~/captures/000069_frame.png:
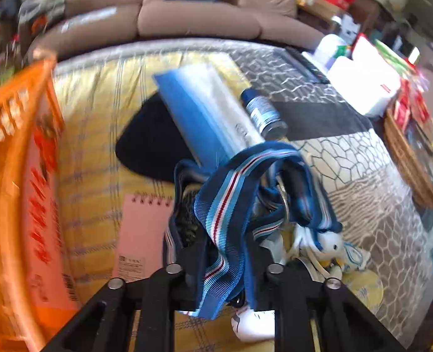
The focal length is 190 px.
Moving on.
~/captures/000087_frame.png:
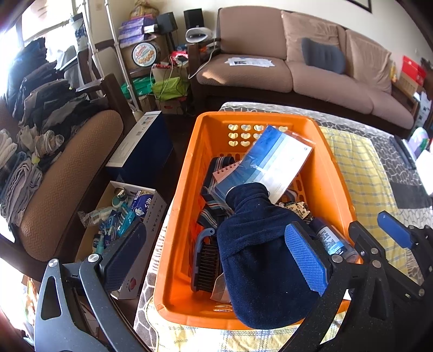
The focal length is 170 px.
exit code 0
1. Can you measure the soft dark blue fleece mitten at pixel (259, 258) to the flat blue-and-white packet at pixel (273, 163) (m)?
0.172
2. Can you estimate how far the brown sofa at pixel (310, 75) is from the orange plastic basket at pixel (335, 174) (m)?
0.982
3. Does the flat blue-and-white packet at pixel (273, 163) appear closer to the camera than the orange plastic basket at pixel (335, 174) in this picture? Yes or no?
no
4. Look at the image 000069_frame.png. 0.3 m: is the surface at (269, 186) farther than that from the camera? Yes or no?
no
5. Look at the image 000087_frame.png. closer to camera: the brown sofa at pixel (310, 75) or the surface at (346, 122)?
surface at (346, 122)
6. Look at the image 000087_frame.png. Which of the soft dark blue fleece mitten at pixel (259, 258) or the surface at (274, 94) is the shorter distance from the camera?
soft dark blue fleece mitten at pixel (259, 258)
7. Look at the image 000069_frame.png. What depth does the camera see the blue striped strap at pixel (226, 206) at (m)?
0.110
